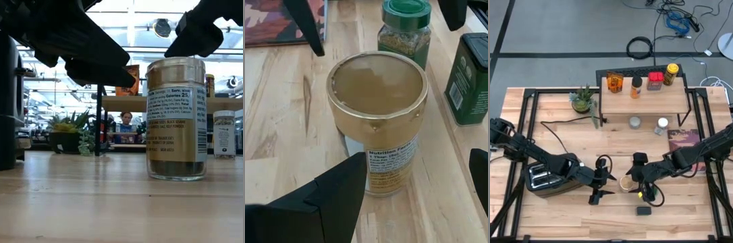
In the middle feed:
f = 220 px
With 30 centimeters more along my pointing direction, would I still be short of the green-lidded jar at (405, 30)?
No
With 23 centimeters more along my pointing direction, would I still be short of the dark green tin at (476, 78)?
No
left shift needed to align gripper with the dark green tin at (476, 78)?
No
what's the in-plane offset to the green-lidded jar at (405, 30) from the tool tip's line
Left by 0.5 centimeters and up by 6.7 centimeters
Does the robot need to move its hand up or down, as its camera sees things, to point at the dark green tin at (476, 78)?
Up
